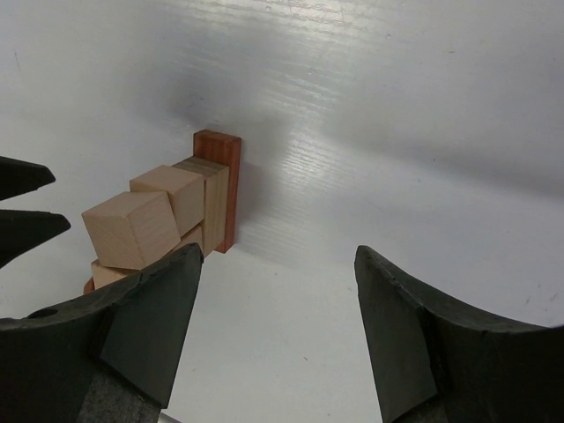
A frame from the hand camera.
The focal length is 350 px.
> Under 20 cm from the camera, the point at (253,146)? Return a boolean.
false
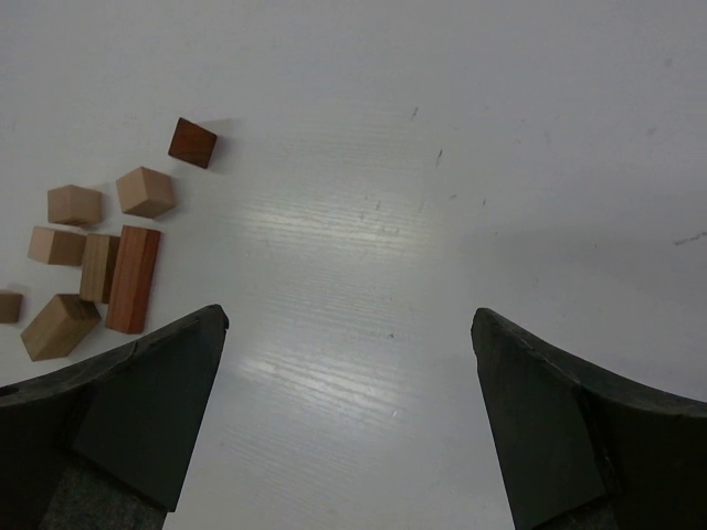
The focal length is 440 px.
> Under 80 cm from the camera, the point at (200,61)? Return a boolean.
true
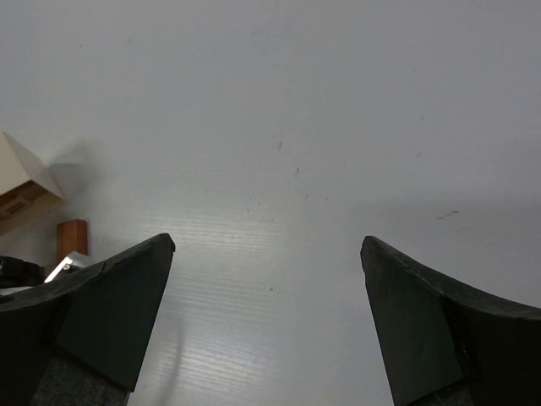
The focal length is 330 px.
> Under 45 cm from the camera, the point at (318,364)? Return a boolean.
true
